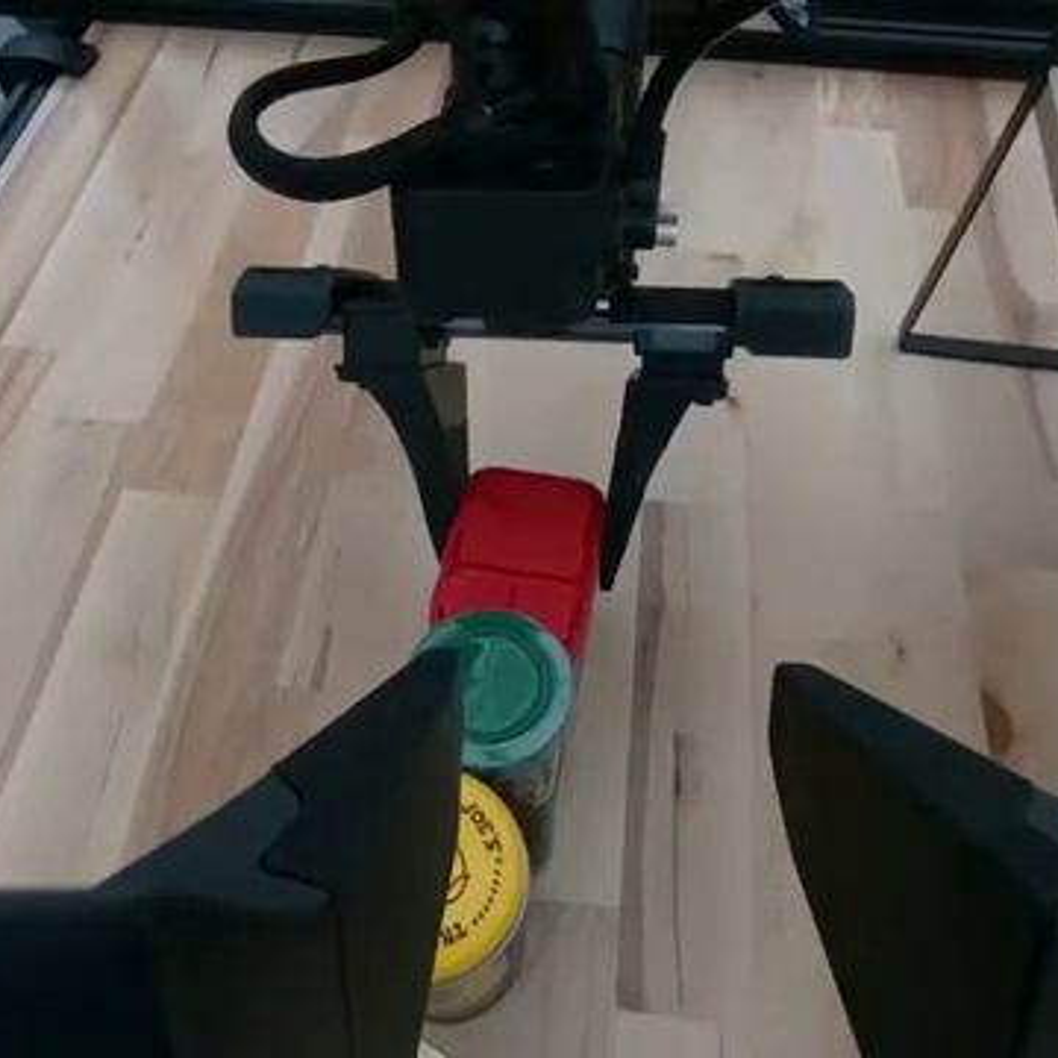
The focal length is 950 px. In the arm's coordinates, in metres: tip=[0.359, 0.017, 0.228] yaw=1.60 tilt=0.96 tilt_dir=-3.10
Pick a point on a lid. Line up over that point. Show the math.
Lid: pixel (486, 894)
Spot straight below the gripper: (575, 1011)
Error right in the picture: about -0.023 m
Error up in the picture: about 0.009 m
Picture right, in the arm's axes = (cos(yaw), sin(yaw)) = (cos(1.60), sin(1.60)) = (-0.029, 1.000)
Picture up, in the arm's axes = (-sin(yaw), cos(yaw)) = (-1.000, -0.029)
Move = error right * picture right + error up * picture up = -0.023 * (-0.029, 1.000) + 0.009 * (-1.000, -0.029) = (-0.008, -0.023) m
Goal = tip + move = (0.359, 0.017) + (-0.008, -0.023) = (0.351, -0.006) m
Distance to move = sqrt((-0.008)^2 + (-0.023)^2) = 0.024 m
Lined up already (within 0.02 m)? 0.024 >= 0.02, so no
